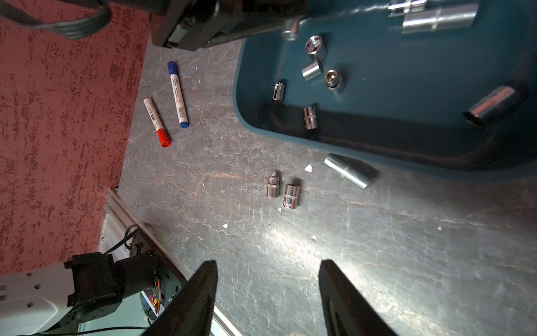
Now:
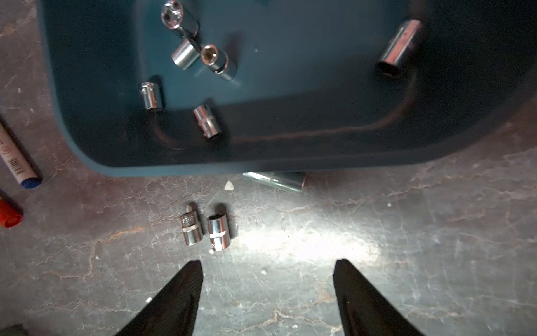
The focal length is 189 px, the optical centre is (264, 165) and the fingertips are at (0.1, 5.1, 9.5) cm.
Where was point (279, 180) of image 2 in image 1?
[350, 175]
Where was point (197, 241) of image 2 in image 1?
[274, 197]
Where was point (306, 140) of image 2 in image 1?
[382, 152]
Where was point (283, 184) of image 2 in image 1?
[351, 179]
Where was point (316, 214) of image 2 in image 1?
[370, 212]
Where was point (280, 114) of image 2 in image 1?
[367, 128]
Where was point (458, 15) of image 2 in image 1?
out of view
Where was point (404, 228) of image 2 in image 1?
[448, 253]
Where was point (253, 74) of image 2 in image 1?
[356, 95]
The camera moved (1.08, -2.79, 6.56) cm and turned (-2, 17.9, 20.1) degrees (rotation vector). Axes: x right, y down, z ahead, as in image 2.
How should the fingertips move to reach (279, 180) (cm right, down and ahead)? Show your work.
Same point in image 1: (350, 175)
Lens distortion: small
Corrected for the turn = (350, 175) rotated by (2, -17.9, -20.1) degrees = (284, 150)
Disparity in y = 150 - 180 = -30 px
Pixels from centre = 150 - 165 = -15 px
Depth = (focal length * move down - pixels from centre * move ahead) / disparity = (189 * (-2.79) - (-15) * 6.56) / (-30) = (-527.31 - (-98.4)) / (-30) = -428.91 / (-30) = 14.3 cm
Right of the camera = (x - centre x) * depth / focal length = (279 - 264) * 14.3 / 189 = 1.1 cm
Down from the camera = (y - centre y) * depth / focal length = (180 - 165) * 14.3 / 189 = 1.1 cm
Offset = (right, down, depth) - fingertips = (1.1, 1.1, 14.3) - (0.1, 5.1, 9.5) = (1.0, -4.0, 4.8) cm
Between the fingers? no
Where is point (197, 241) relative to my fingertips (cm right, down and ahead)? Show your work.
Same point in image 1: (274, 197)
Lens distortion: small
Corrected for the turn = (274, 197) rotated by (2, -17.9, -20.1) degrees = (225, 196)
Disparity in y = 196 - 241 = -45 px
Pixels from centre = 196 - 165 = 31 px
Depth = (focal length * move down - pixels from centre * move ahead) / disparity = (189 * (-2.79) - 31 * 6.56) / (-45) = (-527.31 - 203.36) / (-45) = -730.67 / (-45) = 16.2 cm
Right of the camera: about -5.7 cm
Down from the camera: about 6.1 cm
Offset = (right, down, depth) - fingertips = (-5.7, 6.1, 16.2) - (0.1, 5.1, 9.5) = (-5.8, 1.0, 6.7) cm
Between the fingers? no
